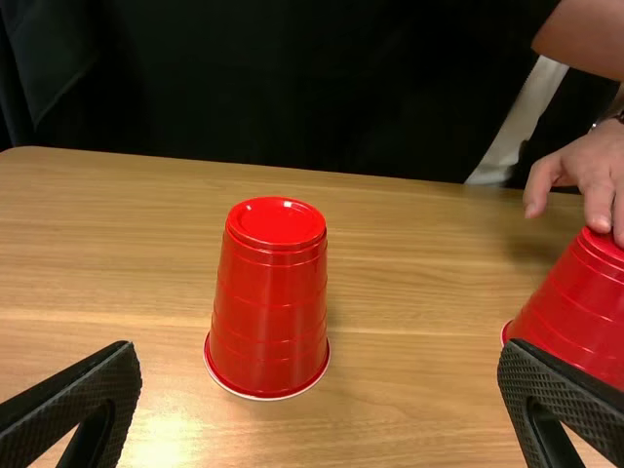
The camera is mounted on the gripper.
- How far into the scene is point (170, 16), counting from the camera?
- 58 centimeters
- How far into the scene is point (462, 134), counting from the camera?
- 64 centimeters
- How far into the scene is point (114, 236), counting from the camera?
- 40 centimeters
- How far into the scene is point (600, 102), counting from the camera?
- 63 centimeters
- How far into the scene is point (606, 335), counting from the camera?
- 24 centimeters
